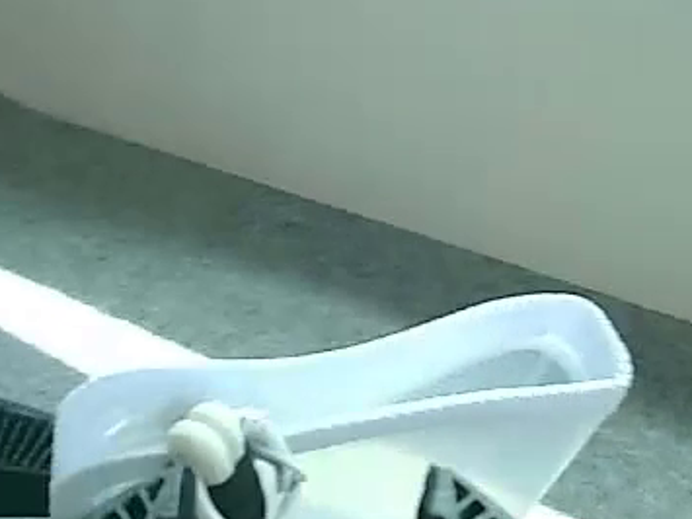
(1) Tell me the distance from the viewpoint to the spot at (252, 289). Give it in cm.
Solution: Its depth is about 54.8 cm.
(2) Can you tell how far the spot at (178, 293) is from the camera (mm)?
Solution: Estimated at 537 mm.
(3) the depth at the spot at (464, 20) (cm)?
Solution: Around 55.0 cm.
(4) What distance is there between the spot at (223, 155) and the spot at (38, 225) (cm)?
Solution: ~16.5 cm
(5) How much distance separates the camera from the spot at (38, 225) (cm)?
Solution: Depth: 58.8 cm.
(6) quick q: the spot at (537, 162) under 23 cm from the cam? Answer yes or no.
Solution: No.
